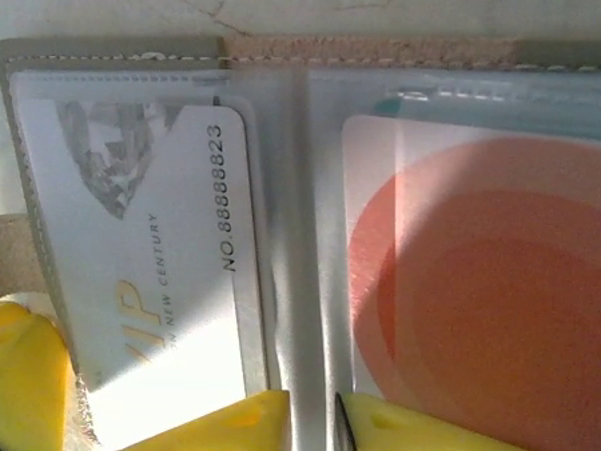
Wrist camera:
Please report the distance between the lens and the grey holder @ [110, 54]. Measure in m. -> around 0.10 m
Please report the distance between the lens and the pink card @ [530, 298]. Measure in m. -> around 0.07 m
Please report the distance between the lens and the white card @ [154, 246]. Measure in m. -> around 0.10 m
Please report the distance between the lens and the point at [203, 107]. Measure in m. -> around 0.08 m
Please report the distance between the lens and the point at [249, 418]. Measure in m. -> around 0.08 m
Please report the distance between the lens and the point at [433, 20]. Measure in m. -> around 0.07 m
